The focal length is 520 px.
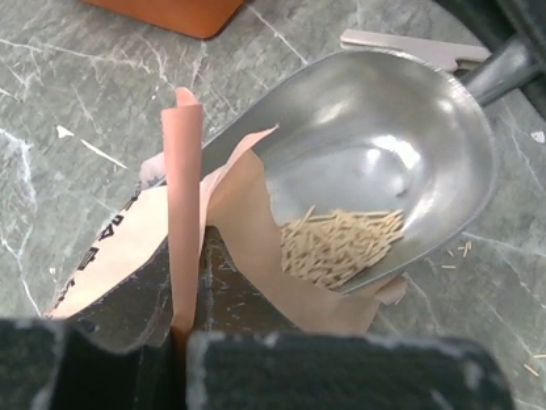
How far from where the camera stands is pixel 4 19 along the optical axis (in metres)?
0.556

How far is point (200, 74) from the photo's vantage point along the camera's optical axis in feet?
1.498

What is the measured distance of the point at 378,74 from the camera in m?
0.196

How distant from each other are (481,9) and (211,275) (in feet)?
0.584

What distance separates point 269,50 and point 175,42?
97 mm

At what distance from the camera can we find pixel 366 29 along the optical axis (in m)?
0.443

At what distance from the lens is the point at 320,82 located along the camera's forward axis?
200mm

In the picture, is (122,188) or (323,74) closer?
(323,74)

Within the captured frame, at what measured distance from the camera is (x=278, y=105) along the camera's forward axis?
0.206m

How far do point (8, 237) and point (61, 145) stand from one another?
0.094 m

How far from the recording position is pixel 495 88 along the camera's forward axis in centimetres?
20.1

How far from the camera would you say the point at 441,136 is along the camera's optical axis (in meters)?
0.195

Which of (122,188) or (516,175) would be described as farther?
(122,188)

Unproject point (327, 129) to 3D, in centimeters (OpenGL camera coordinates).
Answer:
(2.1, 3.0, -20.8)

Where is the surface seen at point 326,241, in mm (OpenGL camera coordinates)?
(20, -14, -201)

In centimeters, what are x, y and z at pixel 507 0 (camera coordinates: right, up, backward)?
(8.6, 7.5, -19.3)

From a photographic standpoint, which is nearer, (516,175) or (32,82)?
(516,175)

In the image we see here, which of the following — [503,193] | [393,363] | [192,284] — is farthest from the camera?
[503,193]

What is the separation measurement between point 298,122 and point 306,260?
0.055 metres

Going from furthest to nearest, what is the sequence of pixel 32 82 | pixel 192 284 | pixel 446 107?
pixel 32 82 > pixel 446 107 > pixel 192 284

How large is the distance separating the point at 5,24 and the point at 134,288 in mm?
580

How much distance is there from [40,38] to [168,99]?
19.6 centimetres

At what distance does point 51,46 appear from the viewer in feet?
1.689
